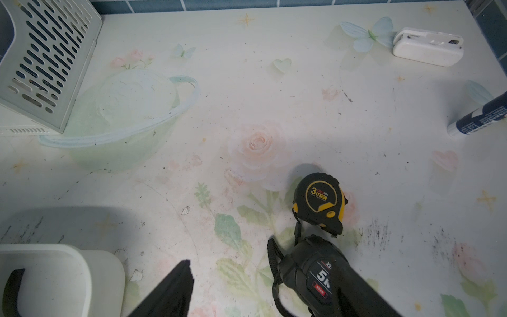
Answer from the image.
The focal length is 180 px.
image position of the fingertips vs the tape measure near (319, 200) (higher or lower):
lower
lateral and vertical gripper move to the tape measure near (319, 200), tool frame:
3.0 inches to the right; 1.9 inches down
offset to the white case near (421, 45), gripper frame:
11.2 inches to the right; 4.9 inches up; 12.0 inches forward
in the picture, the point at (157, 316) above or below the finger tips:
below
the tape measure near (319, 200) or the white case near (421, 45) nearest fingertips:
the tape measure
